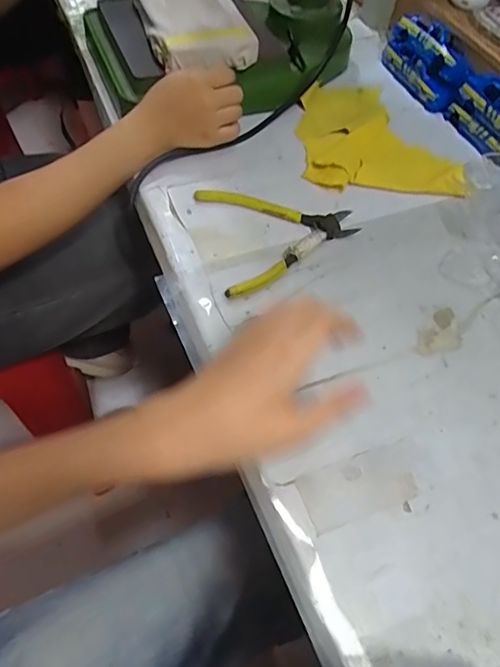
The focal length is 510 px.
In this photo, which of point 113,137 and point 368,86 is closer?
point 113,137

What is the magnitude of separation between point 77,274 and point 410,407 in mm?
406

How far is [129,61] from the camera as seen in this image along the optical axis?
62.1 centimetres

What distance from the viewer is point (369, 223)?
1.610ft

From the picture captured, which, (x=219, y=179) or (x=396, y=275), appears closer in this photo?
(x=396, y=275)

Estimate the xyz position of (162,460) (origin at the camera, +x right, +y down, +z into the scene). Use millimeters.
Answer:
(-46, 67, 267)

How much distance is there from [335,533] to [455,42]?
60.6 centimetres

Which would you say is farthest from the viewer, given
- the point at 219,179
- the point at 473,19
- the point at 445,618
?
the point at 473,19

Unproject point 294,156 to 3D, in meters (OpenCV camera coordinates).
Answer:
(0.048, -0.191, 0.545)

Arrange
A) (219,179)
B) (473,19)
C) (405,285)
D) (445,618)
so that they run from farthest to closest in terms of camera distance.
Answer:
(473,19)
(219,179)
(405,285)
(445,618)

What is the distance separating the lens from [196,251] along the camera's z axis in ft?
1.484

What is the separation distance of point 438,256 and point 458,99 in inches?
9.51

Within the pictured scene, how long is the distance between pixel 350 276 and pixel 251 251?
0.300 feet

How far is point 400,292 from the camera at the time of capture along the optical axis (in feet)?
1.454

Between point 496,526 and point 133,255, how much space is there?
1.525ft

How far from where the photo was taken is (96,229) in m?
0.589

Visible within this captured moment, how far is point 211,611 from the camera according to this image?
474 mm

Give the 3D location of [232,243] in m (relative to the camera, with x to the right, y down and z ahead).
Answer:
(-0.016, -0.081, 0.457)

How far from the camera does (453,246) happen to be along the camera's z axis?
480 mm

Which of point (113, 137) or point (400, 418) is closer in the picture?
point (400, 418)

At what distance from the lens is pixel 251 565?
489 millimetres

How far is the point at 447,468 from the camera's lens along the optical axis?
1.154 feet

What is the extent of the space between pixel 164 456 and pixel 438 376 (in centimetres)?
23.5
